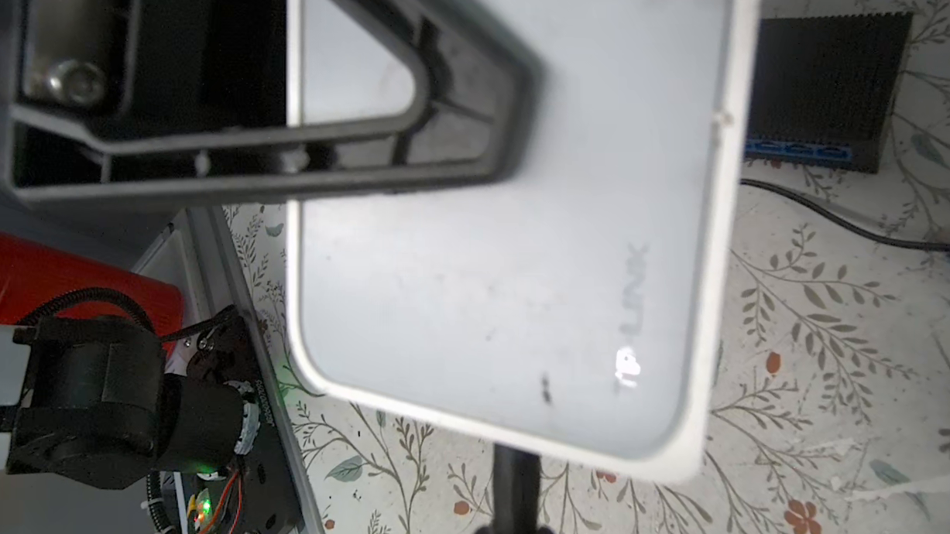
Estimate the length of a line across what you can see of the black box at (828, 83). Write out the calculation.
True span ≈ 7.0 cm
Edge pixels: (819, 165), (837, 15)
Span in the image = √((837 − 819)² + (165 − 15)²) = 151 px
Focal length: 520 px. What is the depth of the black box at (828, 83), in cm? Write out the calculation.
Distance from the camera = focal length × true span ÷ span in the image = 520 × 7.0 ÷ 151 = 24.1 cm
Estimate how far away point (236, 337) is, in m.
0.455
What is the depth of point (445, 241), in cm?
7.9
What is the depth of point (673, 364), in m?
0.069
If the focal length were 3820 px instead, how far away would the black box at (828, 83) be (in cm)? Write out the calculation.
Distance from the camera = focal length × true span ÷ span in the image = 3820 × 7.0 ÷ 151 = 177.1 cm
